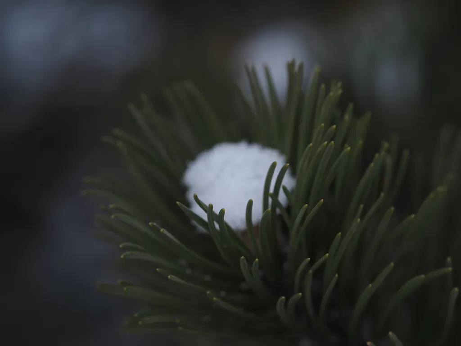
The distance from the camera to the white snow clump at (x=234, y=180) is 11.8 cm.
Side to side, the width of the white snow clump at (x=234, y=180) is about 2.3 cm.
